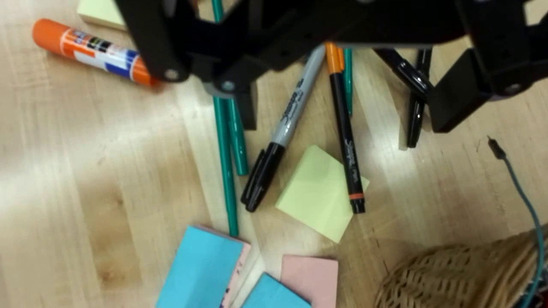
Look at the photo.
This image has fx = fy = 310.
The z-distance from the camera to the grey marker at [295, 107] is 23.2cm.
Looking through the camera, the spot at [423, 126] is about 24.4cm away.
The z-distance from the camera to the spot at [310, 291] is 22.8cm.
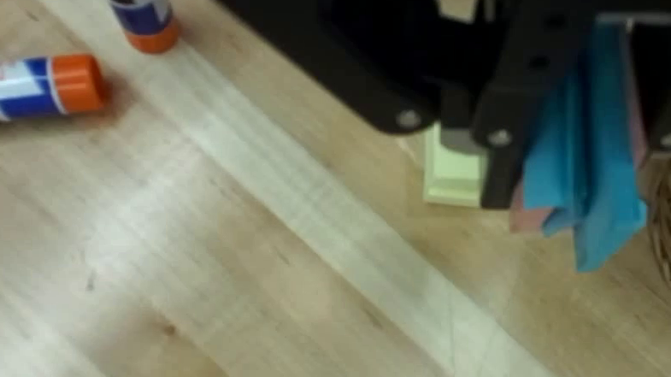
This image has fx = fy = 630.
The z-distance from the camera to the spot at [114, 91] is 28.5cm.
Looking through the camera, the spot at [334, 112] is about 28.4cm away.
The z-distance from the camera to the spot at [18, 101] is 26.3cm.
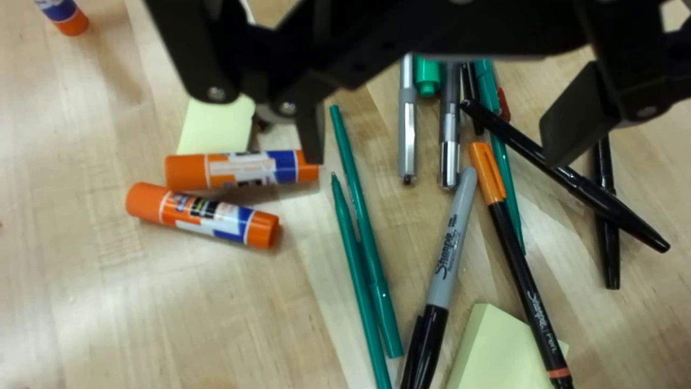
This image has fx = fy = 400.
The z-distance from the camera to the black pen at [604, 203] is 21.1cm.
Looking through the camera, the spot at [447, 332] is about 20.7cm away.
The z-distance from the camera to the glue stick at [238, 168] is 20.7cm.
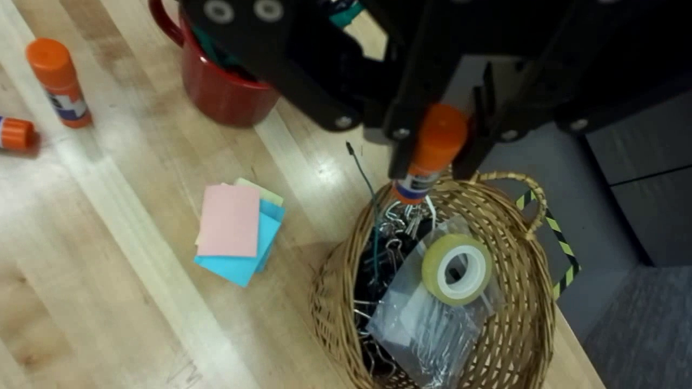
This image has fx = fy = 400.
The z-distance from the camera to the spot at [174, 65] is 33.7cm.
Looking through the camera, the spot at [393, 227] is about 36.0cm away.
